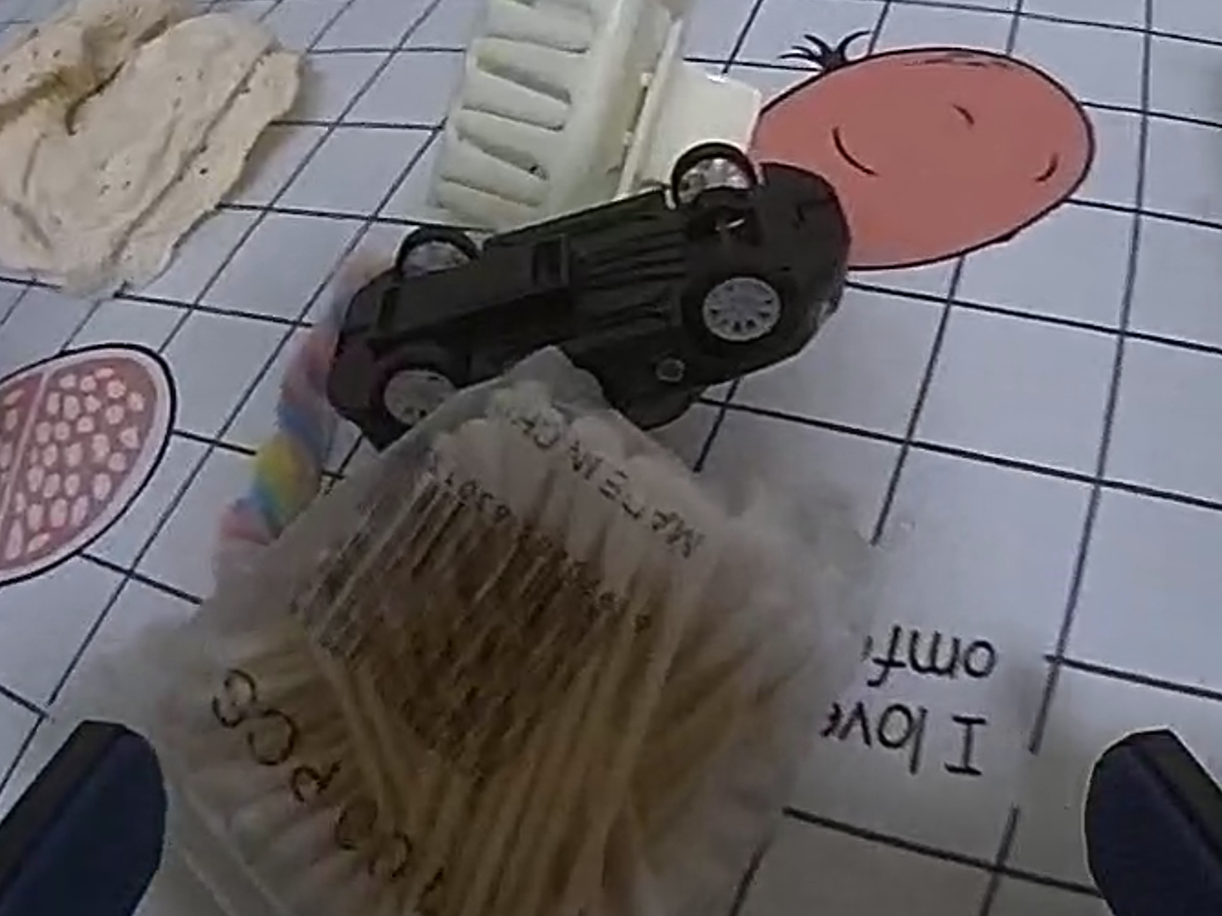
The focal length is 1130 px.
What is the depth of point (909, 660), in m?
0.144
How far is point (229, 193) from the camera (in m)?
0.248
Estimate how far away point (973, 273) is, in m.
0.182
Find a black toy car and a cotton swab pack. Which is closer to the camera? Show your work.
Black toy car: pixel (702, 281), depth ≈ 14.5 cm
Cotton swab pack: pixel (479, 735), depth ≈ 11.8 cm
Compare the depths: 11.8 < 14.5
Closer to the camera: cotton swab pack
